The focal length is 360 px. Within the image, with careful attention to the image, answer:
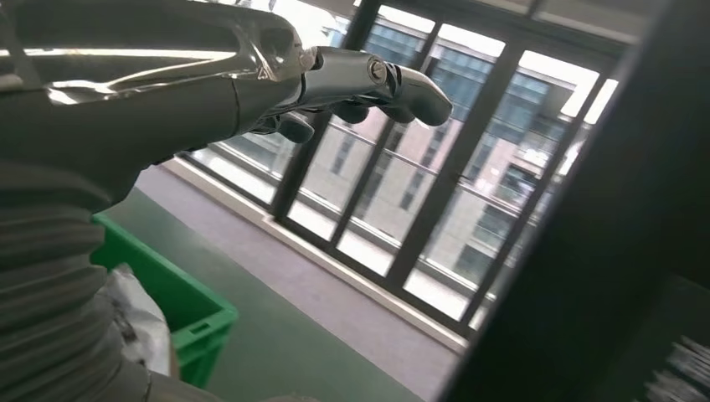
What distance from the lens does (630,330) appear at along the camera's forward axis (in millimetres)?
152
